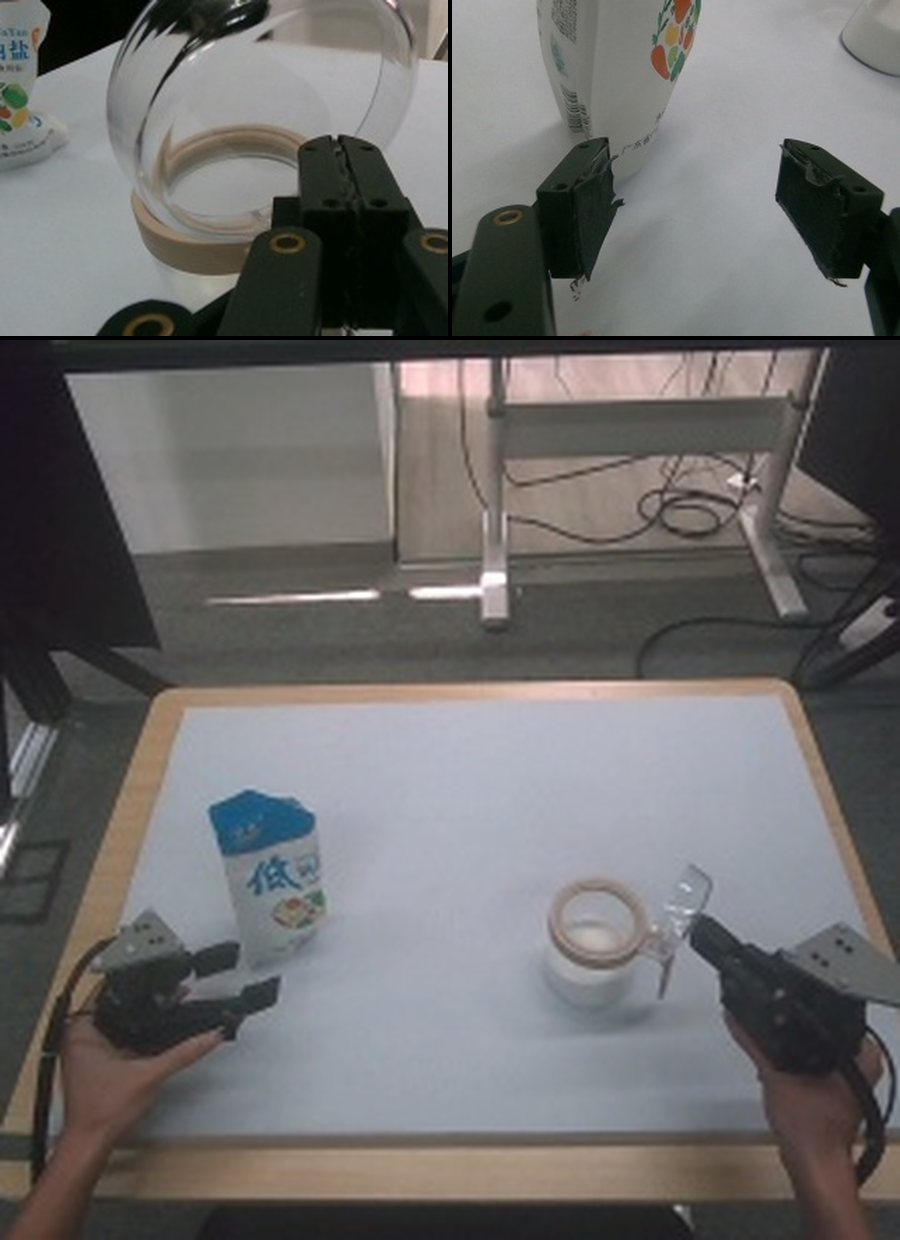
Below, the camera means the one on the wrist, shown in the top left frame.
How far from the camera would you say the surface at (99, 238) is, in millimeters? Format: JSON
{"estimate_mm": 310}
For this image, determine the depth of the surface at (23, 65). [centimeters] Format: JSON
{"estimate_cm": 36}
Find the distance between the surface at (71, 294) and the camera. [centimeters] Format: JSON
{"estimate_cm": 27}
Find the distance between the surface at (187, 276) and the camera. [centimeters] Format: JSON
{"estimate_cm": 17}
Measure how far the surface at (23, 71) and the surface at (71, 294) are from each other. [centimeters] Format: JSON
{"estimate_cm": 18}
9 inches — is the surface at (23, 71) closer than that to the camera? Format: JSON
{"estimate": false}
